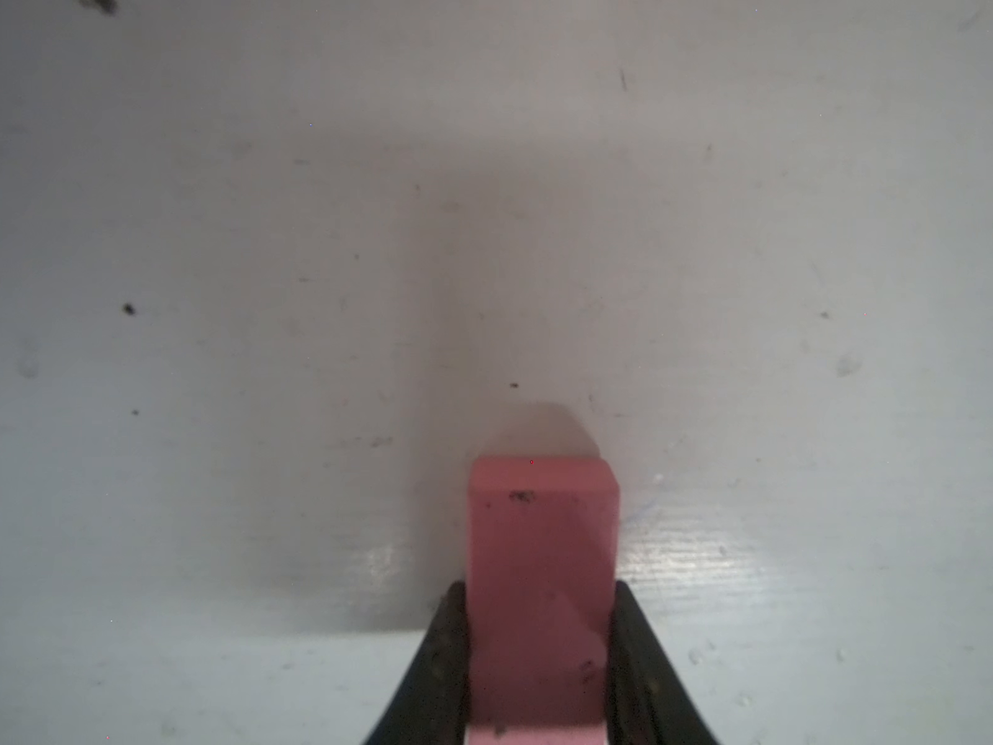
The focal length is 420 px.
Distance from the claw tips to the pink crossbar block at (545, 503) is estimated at 33 mm.
